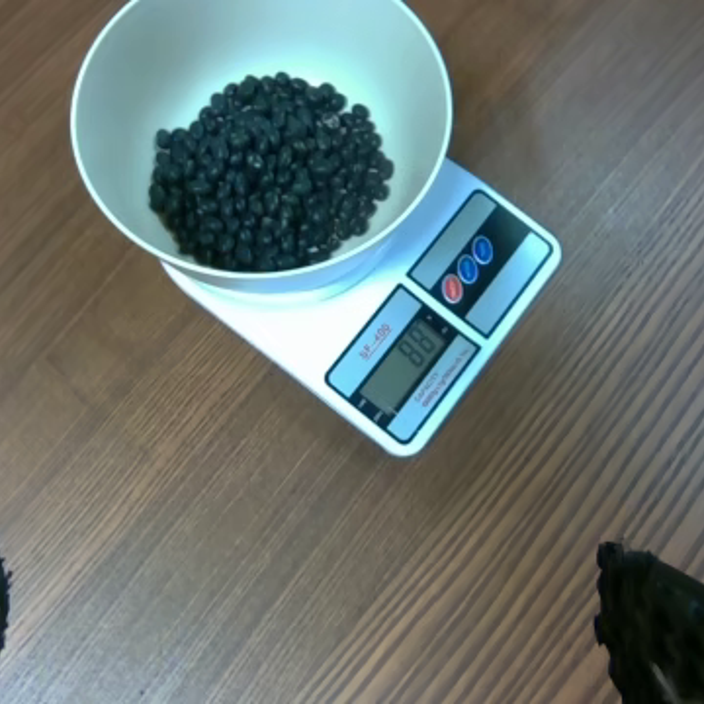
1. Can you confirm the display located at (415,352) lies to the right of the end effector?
Yes
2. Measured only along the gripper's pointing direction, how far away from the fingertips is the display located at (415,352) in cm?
23.0cm
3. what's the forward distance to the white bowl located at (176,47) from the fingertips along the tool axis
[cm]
28.9cm
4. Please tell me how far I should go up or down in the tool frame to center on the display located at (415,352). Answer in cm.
Down 7.4cm
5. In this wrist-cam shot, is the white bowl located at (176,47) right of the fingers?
No
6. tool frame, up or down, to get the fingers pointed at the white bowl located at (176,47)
Up
